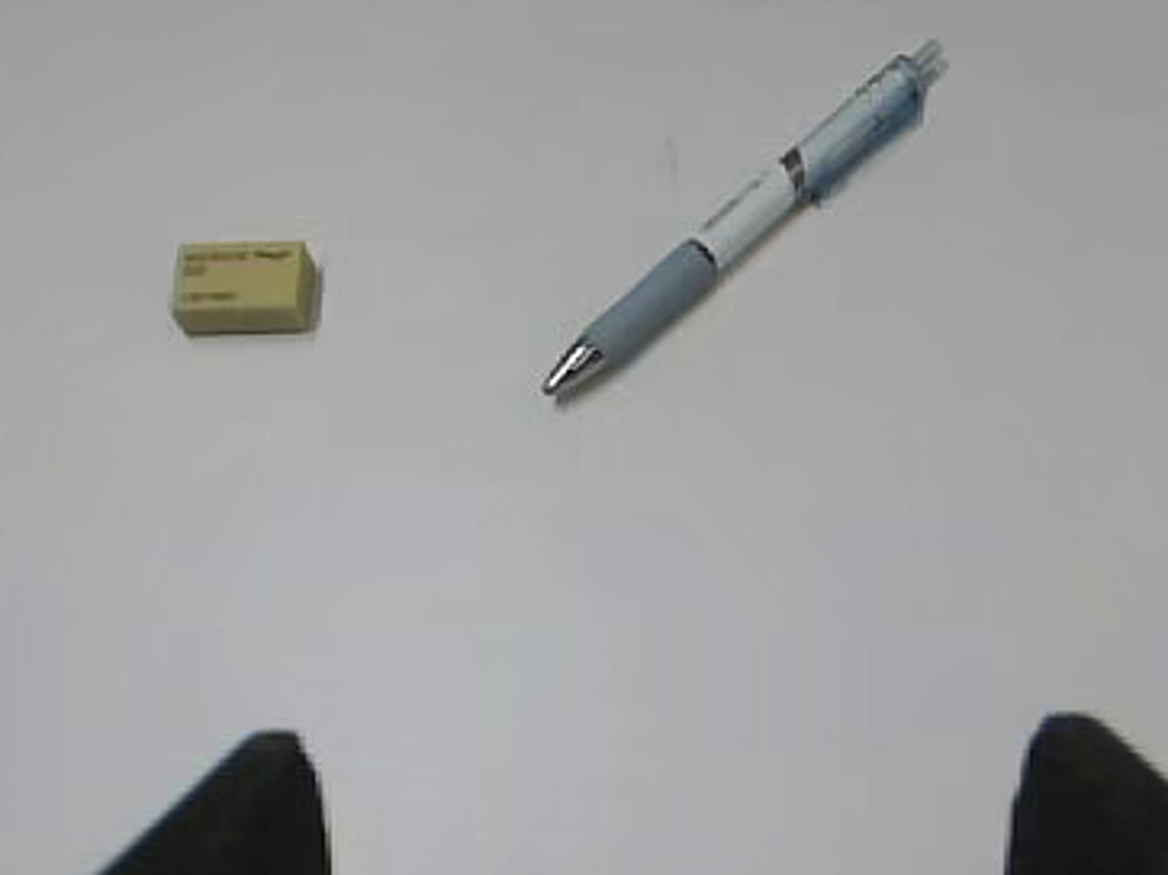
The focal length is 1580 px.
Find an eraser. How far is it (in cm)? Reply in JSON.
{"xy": [236, 287], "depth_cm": 39.1}
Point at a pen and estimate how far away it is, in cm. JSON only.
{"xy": [886, 107], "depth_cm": 41.0}
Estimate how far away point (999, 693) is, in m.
0.341
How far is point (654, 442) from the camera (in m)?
0.375
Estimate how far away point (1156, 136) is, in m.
0.409
